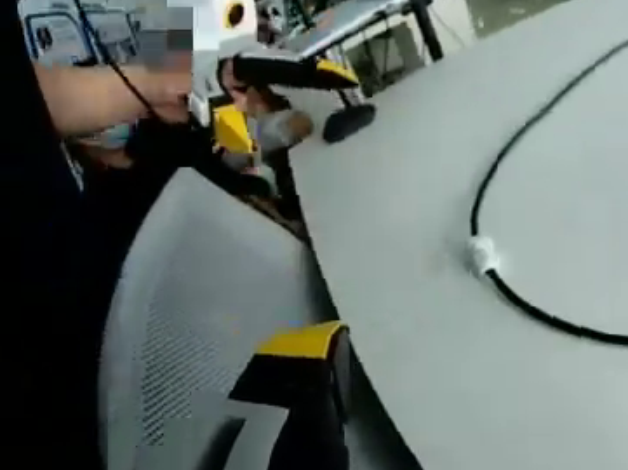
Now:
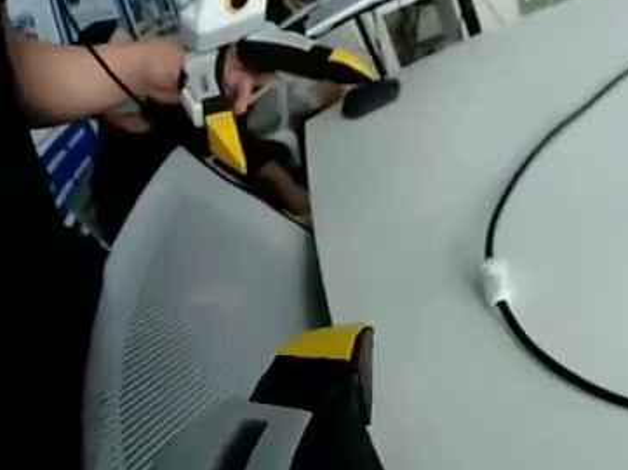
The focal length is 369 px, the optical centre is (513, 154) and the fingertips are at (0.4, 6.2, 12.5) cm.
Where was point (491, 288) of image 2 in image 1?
[479, 260]
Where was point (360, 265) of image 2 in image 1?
[357, 261]
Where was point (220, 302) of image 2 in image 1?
[230, 304]
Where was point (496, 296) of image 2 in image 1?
[485, 266]
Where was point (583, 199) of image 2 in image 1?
[555, 185]
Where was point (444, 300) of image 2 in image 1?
[437, 277]
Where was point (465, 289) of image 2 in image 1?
[456, 265]
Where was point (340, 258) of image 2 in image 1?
[337, 258]
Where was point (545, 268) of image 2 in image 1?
[527, 246]
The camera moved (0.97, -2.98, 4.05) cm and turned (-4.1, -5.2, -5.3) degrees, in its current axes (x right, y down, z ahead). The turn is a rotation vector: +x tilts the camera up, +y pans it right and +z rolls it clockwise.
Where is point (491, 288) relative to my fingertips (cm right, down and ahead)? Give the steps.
Same point in image 1: (479, 260)
Lens distortion: small
Corrected for the turn = (479, 260) rotated by (4.1, 5.2, 5.3) degrees = (505, 230)
Disparity in y = 230 - 288 = -58 px
Pixels from centre = 230 - 154 = 76 px
Depth = (focal length · move down - pixels from centre · move ahead) / disparity = (369 · (-2.98) - 76 · 4.05) / (-58) = (-1099.62 - 307.8) / (-58) = -1407.42 / (-58) = 24.3 cm
Right of the camera ≈ -1.5 cm
Down from the camera ≈ 9.2 cm
Offset = (right, down, depth) - fingertips = (-1.5, 9.2, 24.3) - (0.4, 6.2, 12.5) = (-1.9, 3.0, 11.8) cm
Would the fingertips close on that exact spot? no
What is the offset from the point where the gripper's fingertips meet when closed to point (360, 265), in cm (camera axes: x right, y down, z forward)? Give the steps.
Same point in image 1: (357, 261)
Lens distortion: significant, but it mostly cancels in the depth
Corrected for the turn = (357, 261) rotated by (4.1, 5.2, 5.3) degrees = (390, 217)
Disparity in y = 217 - 265 = -48 px
Pixels from centre = 217 - 154 = 63 px
Depth = (focal length · move down - pixels from centre · move ahead) / disparity = (369 · (-2.98) - 63 · 4.05) / (-48) = (-1099.62 - 255.15) / (-48) = -1354.77 / (-48) = 28.2 cm
Right of the camera ≈ -12.9 cm
Down from the camera ≈ 9.3 cm
Offset = (right, down, depth) - fingertips = (-12.9, 9.3, 28.2) - (0.4, 6.2, 12.5) = (-13.3, 3.1, 15.7) cm
Would the fingertips close on that exact spot? no
